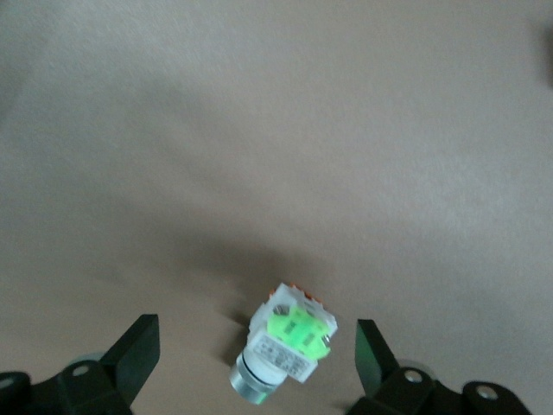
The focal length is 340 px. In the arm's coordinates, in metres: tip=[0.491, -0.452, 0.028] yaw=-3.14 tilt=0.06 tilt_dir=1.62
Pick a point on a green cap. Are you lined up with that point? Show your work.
Green cap: at (285, 341)
Going straight down, the gripper lands at: (258, 331)
Offset right in the image ≈ 0.013 m
Offset up in the image ≈ -0.005 m
Image right, in the arm's axes = (cos(yaw), sin(yaw)) = (cos(-3.14), sin(-3.14)) = (-1.000, -0.002)
Image up, in the arm's axes = (-sin(yaw), cos(yaw)) = (0.002, -1.000)
Move = offset right × image right + offset up × image up = 0.013 × (-1.000, -0.002) + (-0.005) × (0.002, -1.000) = (-0.013, 0.005) m
Goal = tip + move = (0.491, -0.452) + (-0.013, 0.005) = (0.478, -0.447) m
Length of the move = √((-0.013)² + 0.005²) = 0.014 m
Lined up (within 0.02 m)? 0.014 < 0.02, so yes
